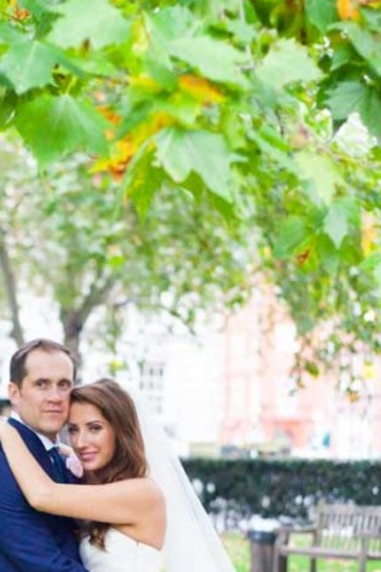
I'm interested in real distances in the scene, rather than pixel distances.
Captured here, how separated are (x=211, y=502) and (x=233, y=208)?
89.5 feet

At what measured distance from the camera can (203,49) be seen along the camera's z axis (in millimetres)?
3792

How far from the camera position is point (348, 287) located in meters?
28.2

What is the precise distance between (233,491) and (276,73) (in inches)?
1064

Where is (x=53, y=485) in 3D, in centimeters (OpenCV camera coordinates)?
(-47, 69, 571)

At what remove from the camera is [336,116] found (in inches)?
185

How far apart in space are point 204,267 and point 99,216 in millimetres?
2116

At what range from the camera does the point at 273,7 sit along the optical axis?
5796mm

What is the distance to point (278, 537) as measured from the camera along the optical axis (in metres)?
20.5

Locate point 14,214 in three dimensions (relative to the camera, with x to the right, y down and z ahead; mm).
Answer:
(-3892, -1580, 36981)

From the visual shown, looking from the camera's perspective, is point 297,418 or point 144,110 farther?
point 297,418

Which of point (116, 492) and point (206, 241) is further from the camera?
point (206, 241)

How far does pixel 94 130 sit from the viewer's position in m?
4.07

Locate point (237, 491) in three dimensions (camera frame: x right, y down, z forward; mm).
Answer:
(878, 3807, 30731)

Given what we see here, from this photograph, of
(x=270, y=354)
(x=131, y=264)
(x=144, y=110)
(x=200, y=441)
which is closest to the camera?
(x=144, y=110)

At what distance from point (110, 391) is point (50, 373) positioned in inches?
10.1

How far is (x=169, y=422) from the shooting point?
2571 inches

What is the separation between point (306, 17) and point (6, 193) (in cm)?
3241

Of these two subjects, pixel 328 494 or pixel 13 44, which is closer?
pixel 13 44

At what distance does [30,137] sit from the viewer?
13.6 ft

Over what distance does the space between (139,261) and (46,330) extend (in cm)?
2463

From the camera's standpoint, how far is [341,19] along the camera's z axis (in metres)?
4.99

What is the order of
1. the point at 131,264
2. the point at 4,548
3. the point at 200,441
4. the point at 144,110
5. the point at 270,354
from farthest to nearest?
the point at 270,354 → the point at 200,441 → the point at 131,264 → the point at 4,548 → the point at 144,110
